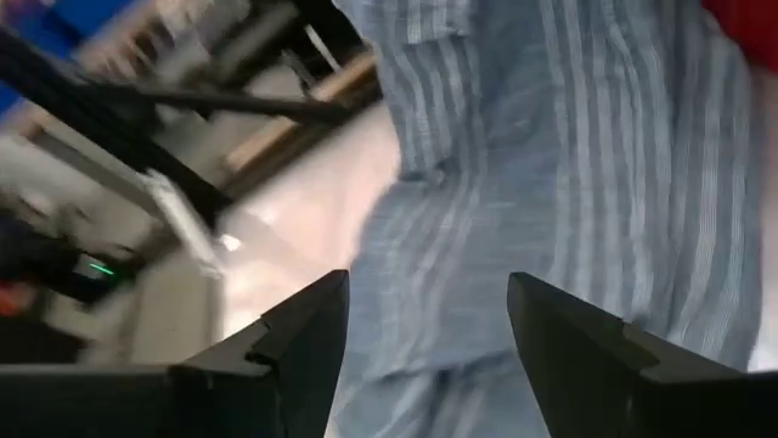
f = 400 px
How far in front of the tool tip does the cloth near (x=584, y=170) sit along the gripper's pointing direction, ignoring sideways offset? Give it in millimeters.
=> 193
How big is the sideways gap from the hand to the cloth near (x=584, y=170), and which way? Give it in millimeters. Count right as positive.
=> 135
